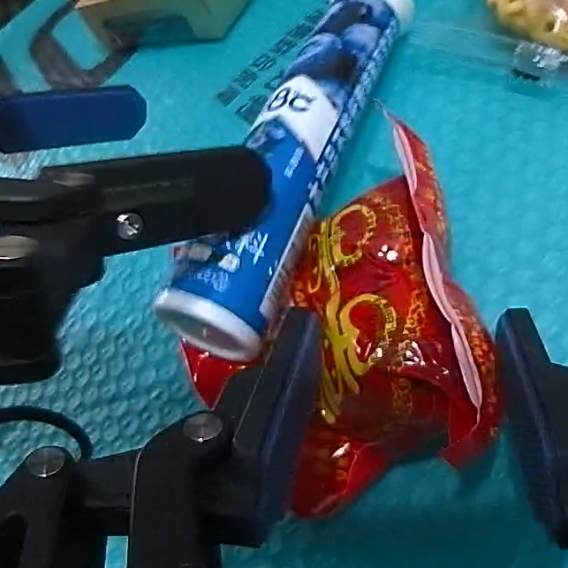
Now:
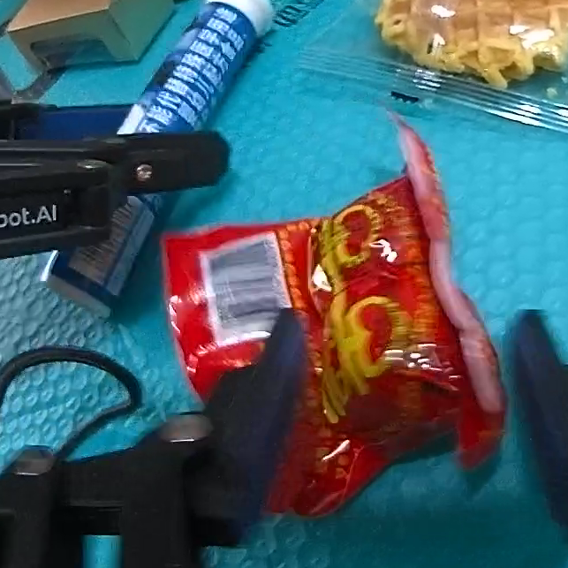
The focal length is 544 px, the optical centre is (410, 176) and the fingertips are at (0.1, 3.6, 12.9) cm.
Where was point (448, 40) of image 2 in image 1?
out of view
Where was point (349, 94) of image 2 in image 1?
[464, 72]
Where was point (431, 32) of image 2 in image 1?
[553, 9]
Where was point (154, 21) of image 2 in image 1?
out of view
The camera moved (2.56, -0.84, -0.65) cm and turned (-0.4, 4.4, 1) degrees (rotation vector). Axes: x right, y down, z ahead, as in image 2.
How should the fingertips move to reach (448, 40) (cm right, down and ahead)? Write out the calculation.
Match in image 1: out of view, so can't triangulate
Estimated depth ≈ 17.8 cm
Right of the camera ≈ 1.3 cm
Down from the camera ≈ -4.6 cm
From the fingertips = (right, down, depth) - fingertips = (1.3, -4.6, 17.8) - (0.1, 3.6, 12.9) = (1.2, -8.2, 4.9) cm
Is that point where the fingertips would close? no
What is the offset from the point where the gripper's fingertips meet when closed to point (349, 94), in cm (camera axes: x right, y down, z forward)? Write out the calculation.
Match in image 1: (464, 72)
Lens distortion: small
With the camera's turn undone = (464, 72) rotated by (0.4, -4.4, -1) degrees = (420, 68)
Parallax in x = 420 - 349 = 71 px
Pixels from centre = 420 - 410 = 10 px
Depth = (focal length · move right - pixels from centre · move ahead) / parallax = (544 · 2.56 - 10 · (-0.65)) / 71 = (1392.64 - (-6.5)) / 71 = 1399.14 / 71 = 19.7 cm
Right of the camera = (x - centre x) · depth / focal length = (349 - 410) · 19.7 / 544 = -2.2 cm
Down from the camera = (y - centre y) · depth / focal length = (94 - 176) · 19.7 / 544 = -3.0 cm
From the fingertips = (right, down, depth) - fingertips = (-2.2, -3.0, 19.7) - (0.1, 3.6, 12.9) = (-2.3, -6.6, 6.8) cm
Is that point where the fingertips would close? no
